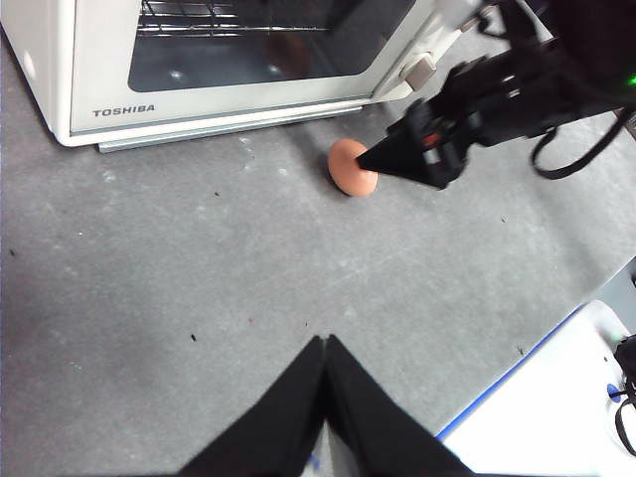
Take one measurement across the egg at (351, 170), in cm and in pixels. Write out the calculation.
Actual span ≈ 5.8 cm
Edge pixels: (339, 140), (363, 196)
Span in pixels = √((363 - 339)² + (196 - 140)²) = 61 px
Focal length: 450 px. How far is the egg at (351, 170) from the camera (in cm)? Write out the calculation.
Depth = focal length · actual span / span in pixels = 450 · 5.8 / 61 = 42.8 cm
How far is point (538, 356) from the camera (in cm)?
46.1
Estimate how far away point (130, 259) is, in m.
0.318
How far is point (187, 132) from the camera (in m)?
0.364
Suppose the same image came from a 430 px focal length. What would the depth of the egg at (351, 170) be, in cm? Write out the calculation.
Depth = focal length · actual span / span in pixels = 430 · 5.8 / 61 = 40.9 cm
